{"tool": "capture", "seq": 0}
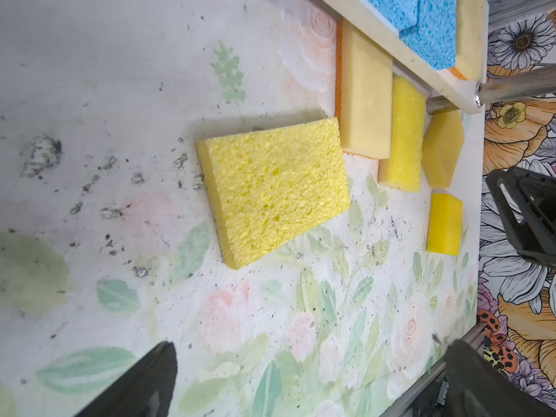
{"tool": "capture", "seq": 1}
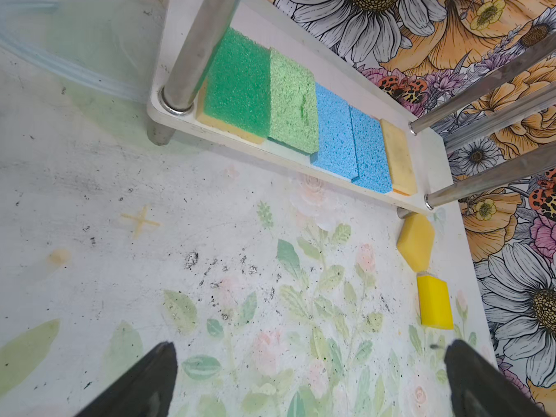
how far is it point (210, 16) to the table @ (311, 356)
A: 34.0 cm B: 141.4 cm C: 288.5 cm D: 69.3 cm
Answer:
A
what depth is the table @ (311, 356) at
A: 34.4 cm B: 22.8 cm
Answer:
A
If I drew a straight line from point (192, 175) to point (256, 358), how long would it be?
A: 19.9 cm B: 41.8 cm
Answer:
A
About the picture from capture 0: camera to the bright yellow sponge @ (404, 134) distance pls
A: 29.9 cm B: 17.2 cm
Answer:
A
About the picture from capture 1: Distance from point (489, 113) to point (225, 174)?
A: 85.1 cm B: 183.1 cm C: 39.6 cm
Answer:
A
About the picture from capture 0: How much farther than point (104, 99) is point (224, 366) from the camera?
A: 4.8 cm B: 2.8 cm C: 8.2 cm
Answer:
A
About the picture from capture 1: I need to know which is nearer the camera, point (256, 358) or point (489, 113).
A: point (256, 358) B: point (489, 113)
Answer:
A
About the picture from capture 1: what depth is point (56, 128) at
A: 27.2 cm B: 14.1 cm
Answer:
A
